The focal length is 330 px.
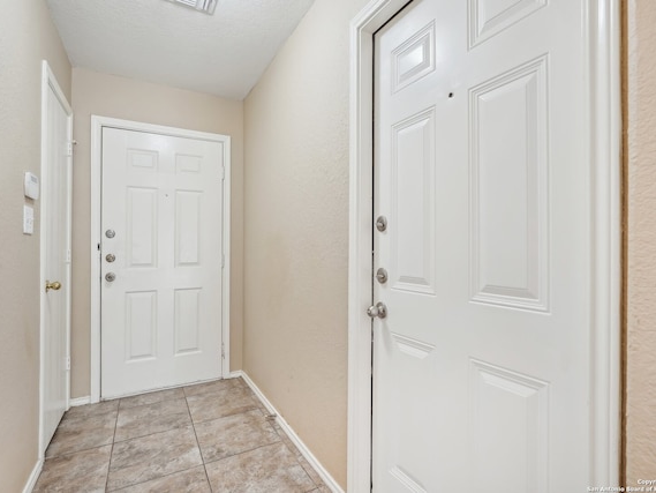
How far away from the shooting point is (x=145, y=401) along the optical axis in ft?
7.76

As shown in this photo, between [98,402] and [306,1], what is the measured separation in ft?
9.55

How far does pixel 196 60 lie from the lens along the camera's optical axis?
2265 millimetres

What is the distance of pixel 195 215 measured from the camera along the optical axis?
2.69m

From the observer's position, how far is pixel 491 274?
3.04ft

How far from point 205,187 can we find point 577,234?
8.40ft

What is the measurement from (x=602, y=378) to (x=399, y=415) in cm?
73

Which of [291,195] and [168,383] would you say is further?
[168,383]

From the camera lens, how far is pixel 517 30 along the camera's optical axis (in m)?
0.86

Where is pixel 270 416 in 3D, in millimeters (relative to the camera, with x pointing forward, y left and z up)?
(2164, 379, -1104)

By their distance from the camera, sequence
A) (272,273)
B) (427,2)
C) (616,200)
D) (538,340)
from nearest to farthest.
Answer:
(616,200) < (538,340) < (427,2) < (272,273)

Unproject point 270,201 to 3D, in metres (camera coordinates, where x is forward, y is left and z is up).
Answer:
(2.31, 0.40, 0.31)

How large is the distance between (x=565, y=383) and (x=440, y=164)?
66cm

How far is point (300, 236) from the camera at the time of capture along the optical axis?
188 centimetres

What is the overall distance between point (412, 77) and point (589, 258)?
82cm

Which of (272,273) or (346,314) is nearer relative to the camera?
(346,314)

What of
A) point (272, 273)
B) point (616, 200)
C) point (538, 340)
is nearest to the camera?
point (616, 200)

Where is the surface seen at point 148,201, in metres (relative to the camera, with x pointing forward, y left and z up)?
(2.52, 1.38, 0.34)

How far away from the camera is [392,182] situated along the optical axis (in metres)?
1.27

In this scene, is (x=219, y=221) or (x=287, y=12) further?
(x=219, y=221)

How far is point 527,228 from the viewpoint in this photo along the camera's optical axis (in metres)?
0.85

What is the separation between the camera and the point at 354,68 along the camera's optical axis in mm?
1374

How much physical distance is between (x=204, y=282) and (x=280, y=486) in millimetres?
1647
